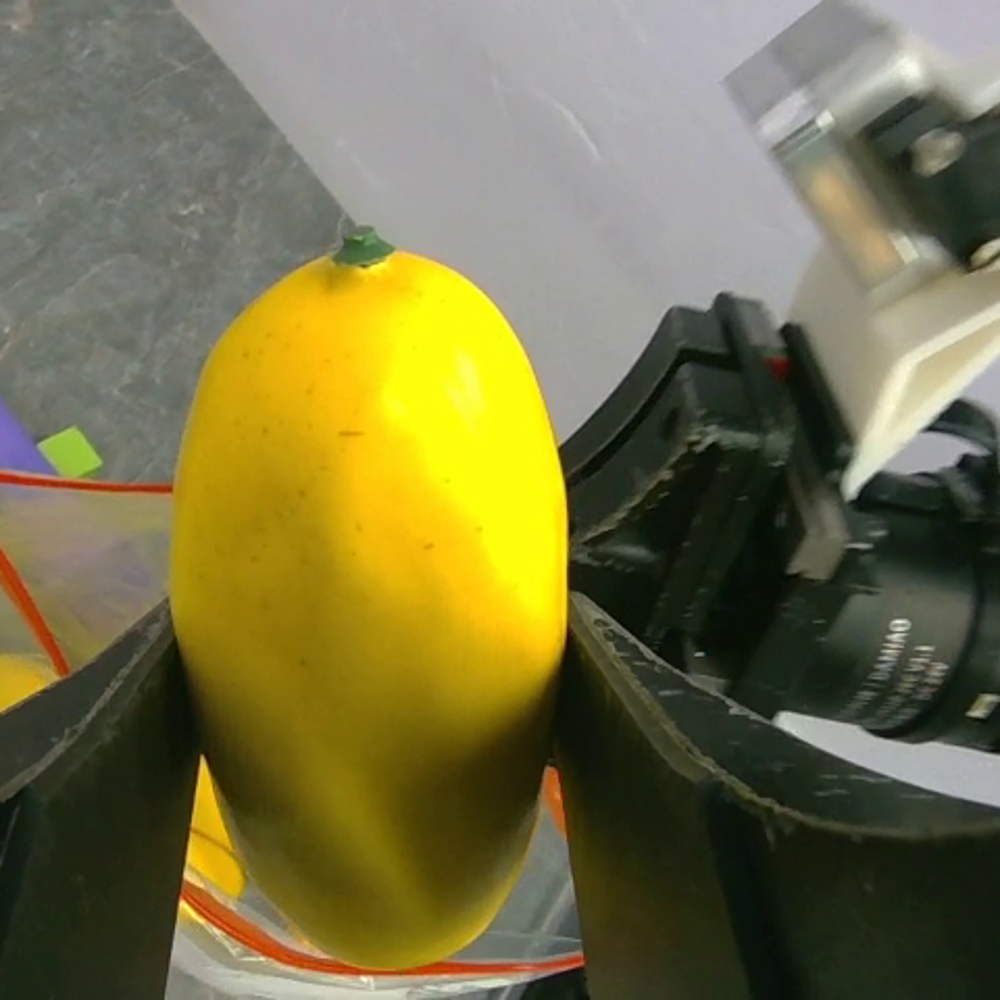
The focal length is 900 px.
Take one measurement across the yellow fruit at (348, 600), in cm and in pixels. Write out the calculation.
True size ~ 5.1 cm
Endpoints: (171, 600), (565, 600)
Size in pixels = 565 - 171 = 394 px
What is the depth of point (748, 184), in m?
0.568
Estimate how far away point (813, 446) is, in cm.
16.3
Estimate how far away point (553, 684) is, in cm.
12.1
